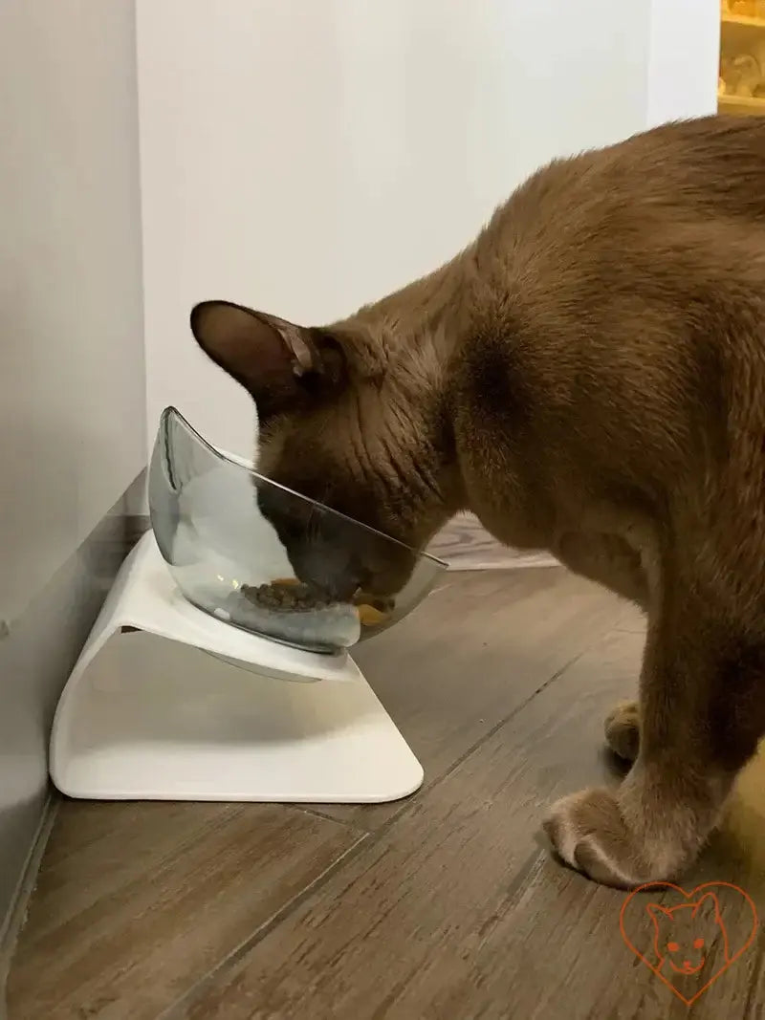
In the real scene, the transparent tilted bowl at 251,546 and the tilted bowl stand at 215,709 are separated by 64mm, point to point.
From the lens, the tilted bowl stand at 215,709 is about 555mm away.
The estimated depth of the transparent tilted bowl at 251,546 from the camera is 567mm.
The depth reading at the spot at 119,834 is 479mm.
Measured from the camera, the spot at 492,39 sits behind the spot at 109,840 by 333mm.
